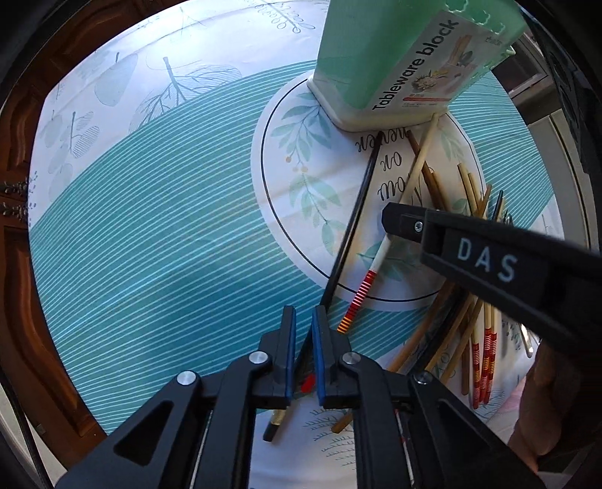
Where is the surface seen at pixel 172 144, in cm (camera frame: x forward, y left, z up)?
(13.8, 9.3, 8.2)

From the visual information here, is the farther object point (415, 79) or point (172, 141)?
point (172, 141)

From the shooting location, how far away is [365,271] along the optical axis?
150 millimetres

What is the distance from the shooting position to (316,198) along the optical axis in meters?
0.15

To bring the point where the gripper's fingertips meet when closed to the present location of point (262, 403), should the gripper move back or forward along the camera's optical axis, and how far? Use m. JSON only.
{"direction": "back", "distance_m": 0.064}

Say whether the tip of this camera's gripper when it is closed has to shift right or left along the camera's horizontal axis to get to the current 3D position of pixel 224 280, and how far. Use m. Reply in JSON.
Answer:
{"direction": "left", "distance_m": 0.046}

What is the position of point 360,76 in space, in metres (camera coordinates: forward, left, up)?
(0.098, -0.035, 0.100)

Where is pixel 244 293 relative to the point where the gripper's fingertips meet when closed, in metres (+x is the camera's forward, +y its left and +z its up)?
(0.011, 0.034, 0.011)

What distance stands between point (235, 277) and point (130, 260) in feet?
0.27

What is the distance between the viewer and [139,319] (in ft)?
0.44

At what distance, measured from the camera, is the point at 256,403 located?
66 millimetres

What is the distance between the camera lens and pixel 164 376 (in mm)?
134

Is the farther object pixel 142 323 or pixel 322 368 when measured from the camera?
pixel 142 323

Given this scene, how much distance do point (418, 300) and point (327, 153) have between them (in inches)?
4.99

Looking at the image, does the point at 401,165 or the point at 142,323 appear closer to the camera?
the point at 142,323

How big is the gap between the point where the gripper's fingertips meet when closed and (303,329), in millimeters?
18

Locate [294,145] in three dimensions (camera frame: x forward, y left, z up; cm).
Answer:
(14.8, 0.3, 7.6)

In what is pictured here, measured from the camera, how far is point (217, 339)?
0.453 feet

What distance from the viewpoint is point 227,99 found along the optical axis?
5.64 inches

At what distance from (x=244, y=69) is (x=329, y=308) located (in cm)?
20.2

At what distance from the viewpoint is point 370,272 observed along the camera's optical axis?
0.14m

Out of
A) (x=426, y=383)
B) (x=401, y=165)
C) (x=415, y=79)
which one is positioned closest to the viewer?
(x=426, y=383)

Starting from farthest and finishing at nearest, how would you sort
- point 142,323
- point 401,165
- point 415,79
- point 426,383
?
point 401,165, point 142,323, point 415,79, point 426,383

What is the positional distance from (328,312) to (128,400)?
19.2cm

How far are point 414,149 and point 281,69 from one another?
5.10 inches

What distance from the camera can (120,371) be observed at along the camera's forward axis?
5.16 inches

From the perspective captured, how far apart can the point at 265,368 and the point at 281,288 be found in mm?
72
